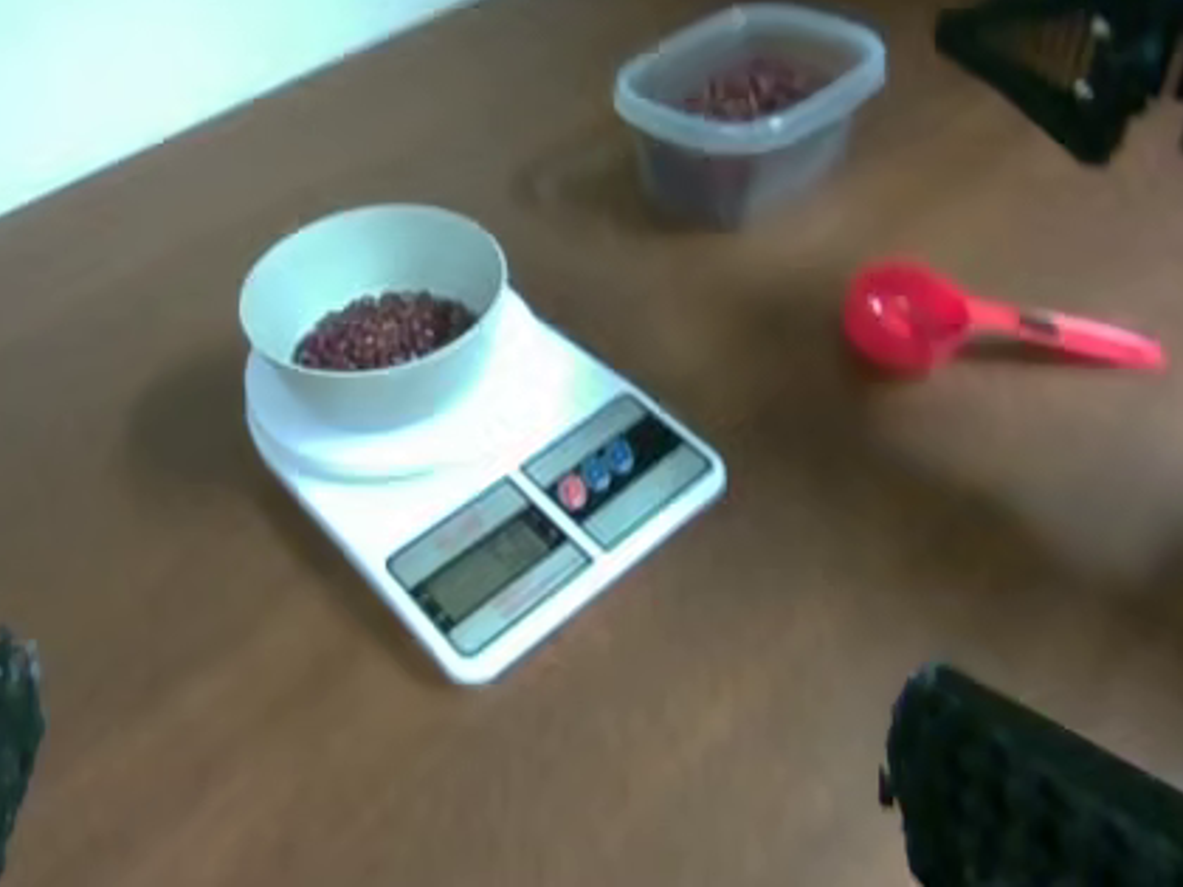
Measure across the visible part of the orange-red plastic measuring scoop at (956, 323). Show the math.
Actual span ≈ 15.3 cm
Opposite edges: (842, 311), (1161, 347)
Apparent span = √((1161 − 842)² + (347 − 311)²) = 321 px
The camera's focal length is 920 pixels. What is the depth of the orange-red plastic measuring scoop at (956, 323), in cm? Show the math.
Distance from the camera = focal length × actual span ÷ apparent span = 920 × 15.3 ÷ 321 = 43.9 cm
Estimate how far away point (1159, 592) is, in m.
0.36
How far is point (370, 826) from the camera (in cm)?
32.0
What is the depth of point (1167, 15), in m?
0.28
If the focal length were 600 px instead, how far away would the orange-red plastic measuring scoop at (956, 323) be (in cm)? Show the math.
Distance from the camera = focal length × actual span ÷ apparent span = 600 × 15.3 ÷ 321 = 28.6 cm
